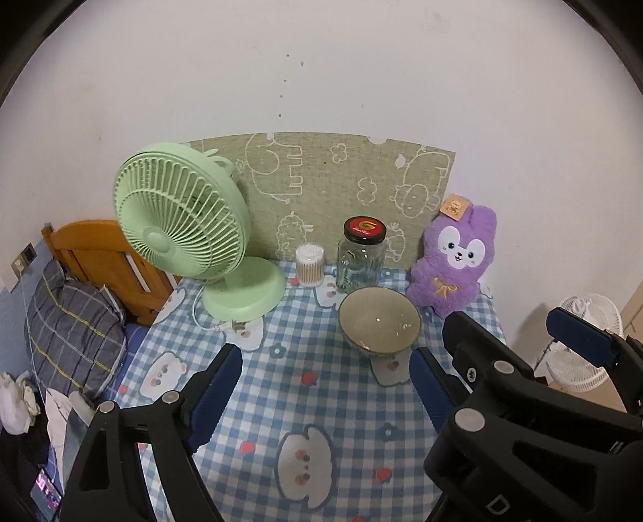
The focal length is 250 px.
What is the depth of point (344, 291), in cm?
47.5
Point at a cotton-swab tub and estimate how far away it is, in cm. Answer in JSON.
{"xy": [309, 266], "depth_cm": 45.3}
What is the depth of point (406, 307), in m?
0.38
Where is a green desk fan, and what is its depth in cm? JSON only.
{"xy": [180, 224], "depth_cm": 23.1}
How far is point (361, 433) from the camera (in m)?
0.29
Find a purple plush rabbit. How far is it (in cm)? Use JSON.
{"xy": [457, 261], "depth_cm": 37.7}
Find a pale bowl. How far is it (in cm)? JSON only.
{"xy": [379, 325], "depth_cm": 39.2}
